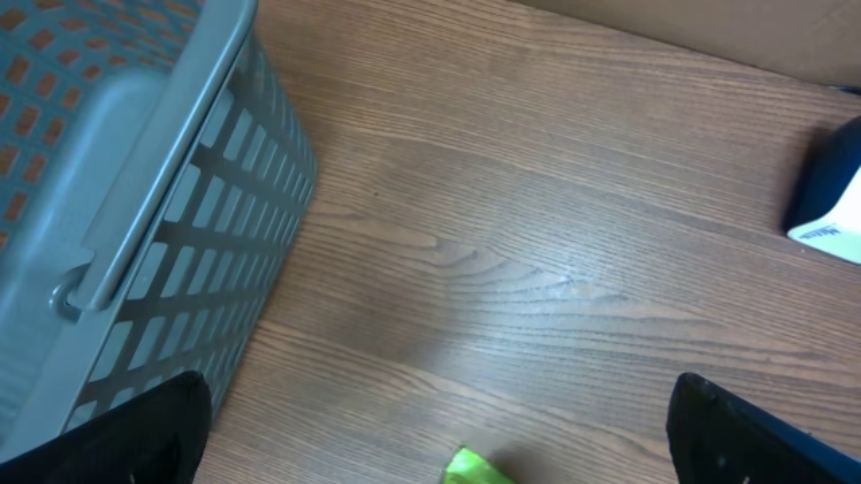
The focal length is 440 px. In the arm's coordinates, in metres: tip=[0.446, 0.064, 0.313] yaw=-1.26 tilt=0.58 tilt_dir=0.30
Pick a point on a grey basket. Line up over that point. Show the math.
Grey basket: pixel (159, 166)
Going straight down, the gripper lands at: (429, 319)
Gap right in the image ≈ -0.094 m
Gap up in the image ≈ 0.066 m
Image right, in the arm's axes = (cos(yaw), sin(yaw)) = (cos(-1.26), sin(-1.26)) = (0.306, -0.952)
Image up, in the arm's axes = (-sin(yaw), cos(yaw)) = (0.952, 0.306)
Move = gap right · image right + gap up · image up = -0.094 · (0.306, -0.952) + 0.066 · (0.952, 0.306) = (0.034, 0.110) m
Target = tip + move = (0.446, 0.064) + (0.034, 0.110) = (0.480, 0.174) m
Distance to move = √(0.034² + 0.110²) = 0.115 m
Lined up before the move (within 0.02 m)? 0.115 ≥ 0.02, so no
